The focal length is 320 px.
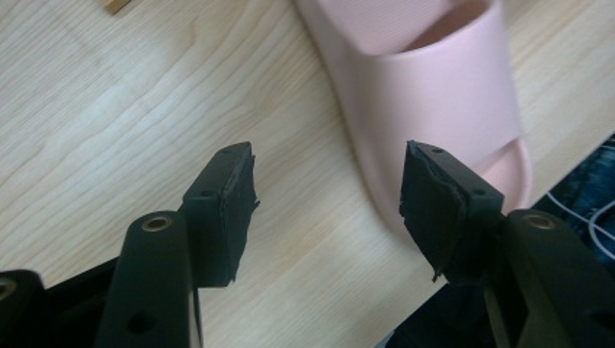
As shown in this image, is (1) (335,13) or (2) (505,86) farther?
(1) (335,13)

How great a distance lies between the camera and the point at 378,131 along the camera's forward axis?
0.186 metres

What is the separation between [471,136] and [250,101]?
14.3 centimetres

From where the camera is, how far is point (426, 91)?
16.0 cm

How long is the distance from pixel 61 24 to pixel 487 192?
0.909ft

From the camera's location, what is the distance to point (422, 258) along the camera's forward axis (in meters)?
0.226

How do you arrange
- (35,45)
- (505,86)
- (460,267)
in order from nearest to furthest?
(460,267) < (505,86) < (35,45)

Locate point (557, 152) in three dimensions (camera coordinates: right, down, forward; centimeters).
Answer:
(18.5, -1.6, 23.1)

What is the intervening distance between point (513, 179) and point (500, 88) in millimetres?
88

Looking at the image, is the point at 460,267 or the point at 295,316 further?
the point at 295,316

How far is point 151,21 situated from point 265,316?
8.73 inches

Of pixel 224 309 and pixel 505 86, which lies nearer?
pixel 505 86

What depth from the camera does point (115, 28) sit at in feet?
0.712

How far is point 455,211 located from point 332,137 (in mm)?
150

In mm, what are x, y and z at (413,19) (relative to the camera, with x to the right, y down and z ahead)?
(77, -112, 227)

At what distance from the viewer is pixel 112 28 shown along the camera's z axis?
21.7 centimetres

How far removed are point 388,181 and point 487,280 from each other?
5.01 inches

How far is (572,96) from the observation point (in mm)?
232

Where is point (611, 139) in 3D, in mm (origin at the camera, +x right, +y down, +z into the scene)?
(240, -28, 248)

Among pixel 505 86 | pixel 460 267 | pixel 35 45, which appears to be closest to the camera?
pixel 460 267

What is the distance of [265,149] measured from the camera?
0.726 ft

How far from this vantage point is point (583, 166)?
248mm

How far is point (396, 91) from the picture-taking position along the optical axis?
0.164 m
